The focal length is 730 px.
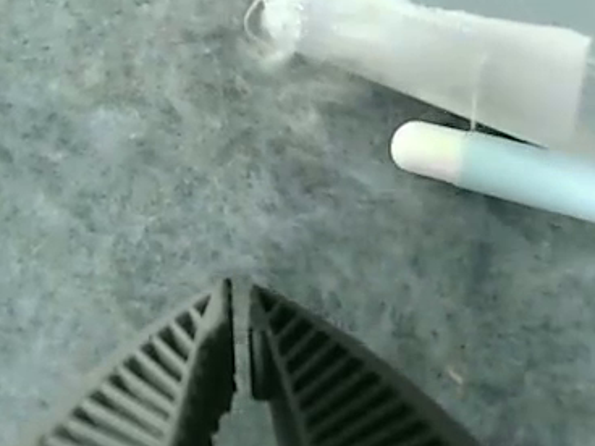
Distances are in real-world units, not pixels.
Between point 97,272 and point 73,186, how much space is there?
0.022 m

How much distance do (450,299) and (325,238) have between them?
0.031 meters

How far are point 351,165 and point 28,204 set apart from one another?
76 millimetres

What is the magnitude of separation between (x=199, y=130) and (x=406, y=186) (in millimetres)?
50

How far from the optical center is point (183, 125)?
0.570 ft

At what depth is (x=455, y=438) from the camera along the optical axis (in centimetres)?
9.2

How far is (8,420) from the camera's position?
0.513 ft

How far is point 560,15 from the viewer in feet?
0.568

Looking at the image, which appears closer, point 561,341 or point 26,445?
point 26,445

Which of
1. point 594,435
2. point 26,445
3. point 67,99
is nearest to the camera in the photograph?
point 26,445

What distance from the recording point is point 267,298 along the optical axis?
130 millimetres

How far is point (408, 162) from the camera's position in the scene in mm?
162

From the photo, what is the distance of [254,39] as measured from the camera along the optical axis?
17.9 cm

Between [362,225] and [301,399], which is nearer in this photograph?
[301,399]

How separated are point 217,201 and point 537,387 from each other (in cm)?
8.1

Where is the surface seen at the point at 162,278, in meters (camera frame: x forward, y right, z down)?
(0.164, -0.030, 0.012)

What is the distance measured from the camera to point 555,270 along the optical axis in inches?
6.35

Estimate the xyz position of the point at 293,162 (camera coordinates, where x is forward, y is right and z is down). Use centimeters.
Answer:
(16.9, -0.1, -1.4)

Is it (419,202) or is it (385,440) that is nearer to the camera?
(385,440)

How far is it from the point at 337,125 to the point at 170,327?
72mm

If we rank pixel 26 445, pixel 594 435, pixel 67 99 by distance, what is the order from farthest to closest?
pixel 67 99 > pixel 594 435 > pixel 26 445

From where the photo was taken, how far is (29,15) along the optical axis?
0.616 ft

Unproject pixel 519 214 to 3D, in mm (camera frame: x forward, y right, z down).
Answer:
(165, 50, -2)
